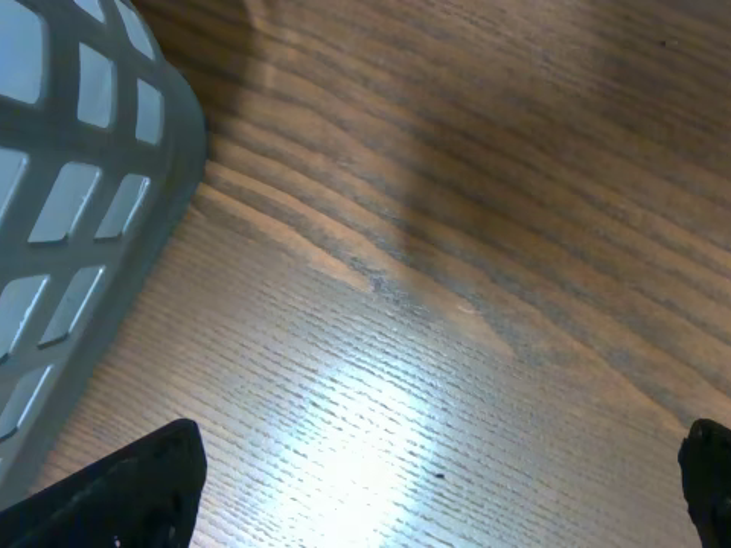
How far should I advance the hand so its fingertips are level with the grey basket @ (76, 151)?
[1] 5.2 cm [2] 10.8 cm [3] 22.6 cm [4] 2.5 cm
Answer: [1] 5.2 cm
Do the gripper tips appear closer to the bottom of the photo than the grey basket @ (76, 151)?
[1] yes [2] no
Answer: [1] yes
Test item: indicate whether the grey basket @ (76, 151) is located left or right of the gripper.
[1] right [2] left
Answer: [2] left
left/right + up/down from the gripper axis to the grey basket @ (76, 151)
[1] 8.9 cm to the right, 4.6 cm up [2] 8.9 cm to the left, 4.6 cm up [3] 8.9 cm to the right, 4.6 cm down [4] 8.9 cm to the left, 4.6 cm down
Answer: [2] 8.9 cm to the left, 4.6 cm up
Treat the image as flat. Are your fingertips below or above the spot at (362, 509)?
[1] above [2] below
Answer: [1] above
